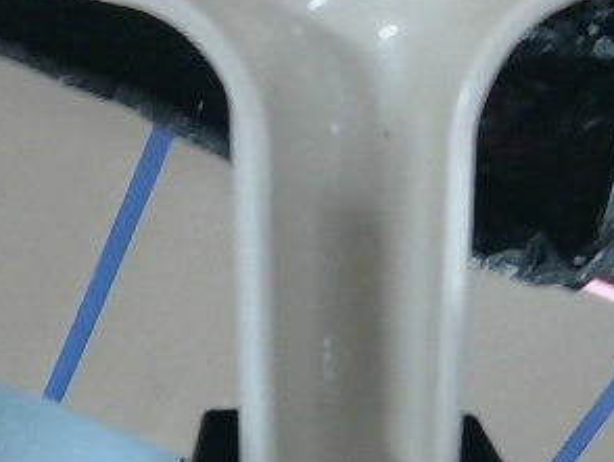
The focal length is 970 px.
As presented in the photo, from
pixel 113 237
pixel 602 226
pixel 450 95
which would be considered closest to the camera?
pixel 450 95

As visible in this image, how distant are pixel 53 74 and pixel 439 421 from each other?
0.20 metres

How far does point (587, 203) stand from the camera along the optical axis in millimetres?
288

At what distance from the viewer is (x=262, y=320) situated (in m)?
0.13

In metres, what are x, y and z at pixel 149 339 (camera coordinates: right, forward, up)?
(-0.073, 0.441, -0.050)

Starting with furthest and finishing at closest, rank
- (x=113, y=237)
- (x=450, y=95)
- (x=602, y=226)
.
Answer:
(x=113, y=237)
(x=602, y=226)
(x=450, y=95)

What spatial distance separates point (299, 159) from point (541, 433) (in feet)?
1.15

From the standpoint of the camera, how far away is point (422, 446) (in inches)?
5.02

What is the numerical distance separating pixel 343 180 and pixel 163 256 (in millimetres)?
303

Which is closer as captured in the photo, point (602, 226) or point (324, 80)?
point (324, 80)

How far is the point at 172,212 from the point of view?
1.358 feet

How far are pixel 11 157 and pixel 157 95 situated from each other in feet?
0.46

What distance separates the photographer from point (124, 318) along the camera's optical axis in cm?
43.7

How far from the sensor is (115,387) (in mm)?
453

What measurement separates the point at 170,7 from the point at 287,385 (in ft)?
0.17

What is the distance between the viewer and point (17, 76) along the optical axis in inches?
15.53

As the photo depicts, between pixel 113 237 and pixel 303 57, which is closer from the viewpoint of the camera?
pixel 303 57

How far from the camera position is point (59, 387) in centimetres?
45.2

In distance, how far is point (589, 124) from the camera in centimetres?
28.2

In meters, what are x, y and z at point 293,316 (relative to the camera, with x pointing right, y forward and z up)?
(-0.002, 0.129, -0.011)

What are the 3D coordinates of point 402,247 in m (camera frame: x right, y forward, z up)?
(0.012, 0.127, -0.002)

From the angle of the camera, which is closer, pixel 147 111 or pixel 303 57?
pixel 303 57

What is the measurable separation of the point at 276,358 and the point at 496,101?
0.18m
